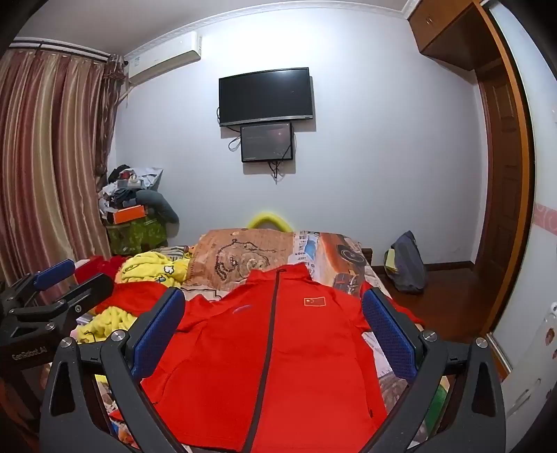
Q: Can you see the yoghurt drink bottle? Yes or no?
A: No
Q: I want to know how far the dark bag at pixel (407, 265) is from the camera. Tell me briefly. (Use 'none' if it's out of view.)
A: Close to 1.36 m.
